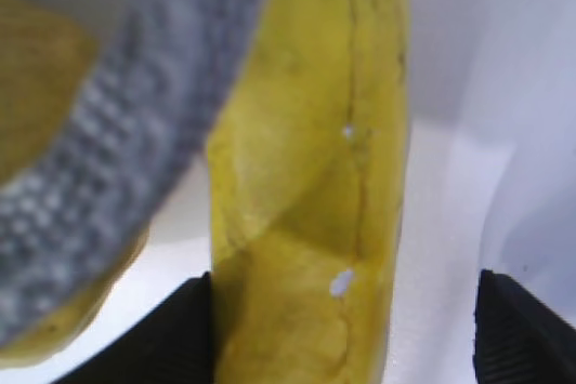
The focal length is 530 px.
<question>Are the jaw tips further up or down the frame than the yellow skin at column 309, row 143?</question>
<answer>In the frame, the jaw tips appear further down.</answer>
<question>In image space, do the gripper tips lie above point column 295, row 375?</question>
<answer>Yes.</answer>
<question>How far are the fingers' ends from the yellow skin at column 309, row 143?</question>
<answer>I'd put it at 1.8 inches.</answer>
